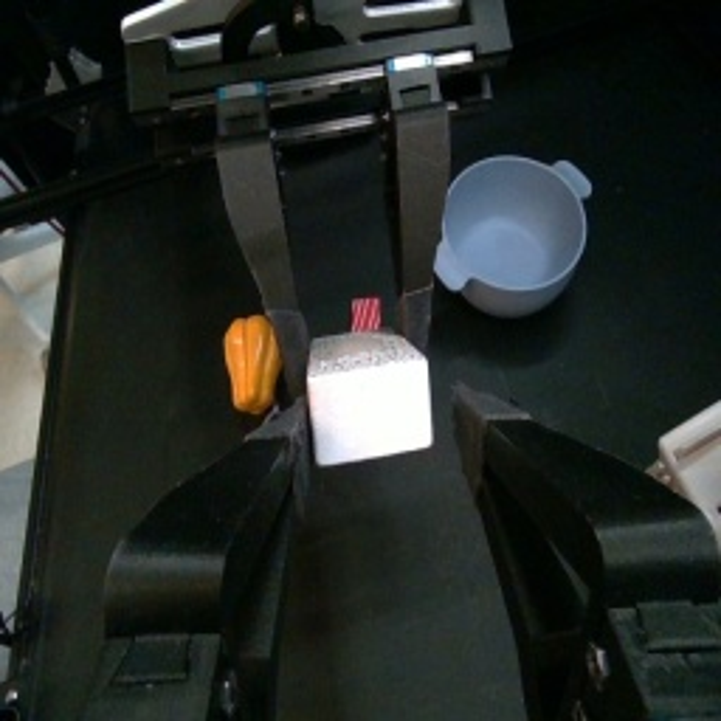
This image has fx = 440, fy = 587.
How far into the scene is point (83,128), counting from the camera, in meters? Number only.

0.582

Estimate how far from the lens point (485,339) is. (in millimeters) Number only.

378

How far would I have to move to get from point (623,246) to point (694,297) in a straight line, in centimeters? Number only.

6.4

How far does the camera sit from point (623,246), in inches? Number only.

15.9

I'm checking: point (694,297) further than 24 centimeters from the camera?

Yep.

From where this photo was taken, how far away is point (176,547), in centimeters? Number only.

7.5

